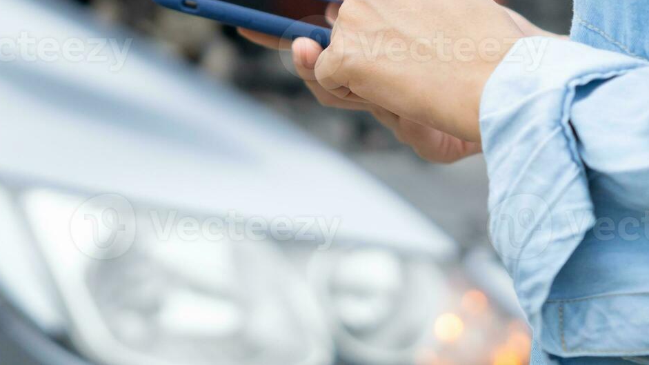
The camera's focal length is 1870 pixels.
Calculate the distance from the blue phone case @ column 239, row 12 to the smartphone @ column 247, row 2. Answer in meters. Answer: Close to 0.024 m.
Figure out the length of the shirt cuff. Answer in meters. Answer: It's 0.139 m long.
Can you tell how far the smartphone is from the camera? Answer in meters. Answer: Looks like 1.091 m.
